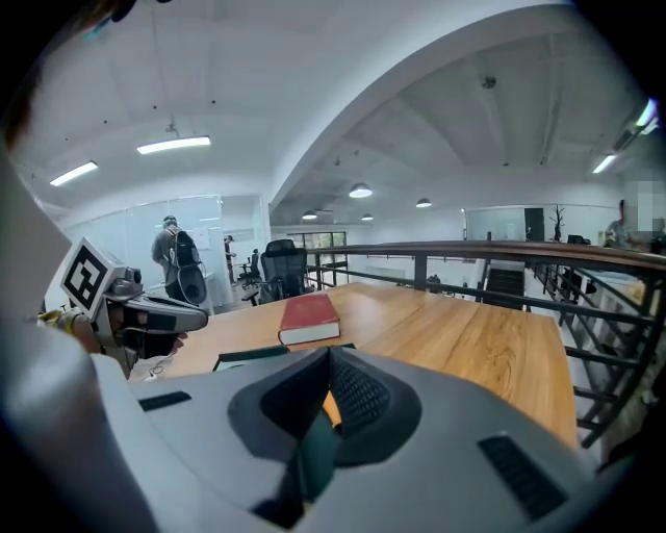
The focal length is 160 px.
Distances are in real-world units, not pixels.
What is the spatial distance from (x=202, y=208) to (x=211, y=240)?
70.4 centimetres

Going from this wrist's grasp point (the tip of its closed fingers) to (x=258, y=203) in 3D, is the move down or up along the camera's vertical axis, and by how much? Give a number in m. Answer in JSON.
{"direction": "up", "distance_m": 1.564}

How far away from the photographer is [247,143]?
237.0cm

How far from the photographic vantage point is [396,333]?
40.2 cm

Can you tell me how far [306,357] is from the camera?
0.09 m

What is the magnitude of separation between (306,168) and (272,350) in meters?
2.30

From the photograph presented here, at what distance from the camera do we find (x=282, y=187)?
8.306 ft

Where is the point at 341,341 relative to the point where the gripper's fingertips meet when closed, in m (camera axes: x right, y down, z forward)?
(0.033, 0.139, 0.291)

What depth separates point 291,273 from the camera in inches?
63.28

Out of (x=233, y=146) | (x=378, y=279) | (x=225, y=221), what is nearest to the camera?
(x=378, y=279)

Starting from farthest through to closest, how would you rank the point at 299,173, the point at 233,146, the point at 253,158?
the point at 253,158 → the point at 233,146 → the point at 299,173

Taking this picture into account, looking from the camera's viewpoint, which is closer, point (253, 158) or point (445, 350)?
point (445, 350)

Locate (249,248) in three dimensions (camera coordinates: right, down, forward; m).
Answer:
(-2.515, -0.665, 4.423)

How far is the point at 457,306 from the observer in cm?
48.7

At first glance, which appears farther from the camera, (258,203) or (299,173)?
(258,203)

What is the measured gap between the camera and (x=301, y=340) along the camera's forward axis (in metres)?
0.40

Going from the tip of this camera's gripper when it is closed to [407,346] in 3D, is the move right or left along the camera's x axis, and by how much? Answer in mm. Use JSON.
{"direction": "right", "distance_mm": 192}

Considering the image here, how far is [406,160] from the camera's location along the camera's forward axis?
3.64 meters

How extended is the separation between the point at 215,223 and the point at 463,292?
12.624ft

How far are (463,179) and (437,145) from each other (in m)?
1.52

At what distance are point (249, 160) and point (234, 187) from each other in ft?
2.24

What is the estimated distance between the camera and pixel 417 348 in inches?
12.87

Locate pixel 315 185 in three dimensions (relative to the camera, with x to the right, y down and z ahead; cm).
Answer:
(-52.1, -269.9, 465.2)

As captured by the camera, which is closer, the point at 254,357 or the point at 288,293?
the point at 254,357

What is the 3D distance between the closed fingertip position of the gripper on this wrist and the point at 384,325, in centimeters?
40.5

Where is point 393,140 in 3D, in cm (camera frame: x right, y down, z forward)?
(140.4, -296.3, 283.4)

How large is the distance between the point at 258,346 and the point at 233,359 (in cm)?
16.6
